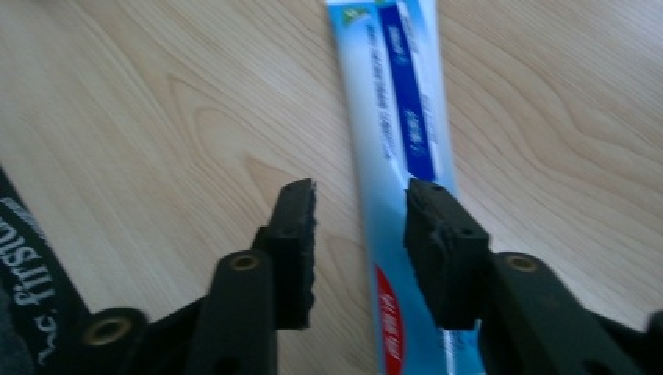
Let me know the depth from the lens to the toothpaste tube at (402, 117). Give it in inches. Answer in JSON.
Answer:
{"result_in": 6.0}
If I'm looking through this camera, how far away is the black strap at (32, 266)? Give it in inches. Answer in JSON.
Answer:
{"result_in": 6.5}
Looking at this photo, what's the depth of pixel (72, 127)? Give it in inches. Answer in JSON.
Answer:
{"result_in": 7.4}
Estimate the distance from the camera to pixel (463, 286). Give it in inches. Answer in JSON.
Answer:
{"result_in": 2.9}
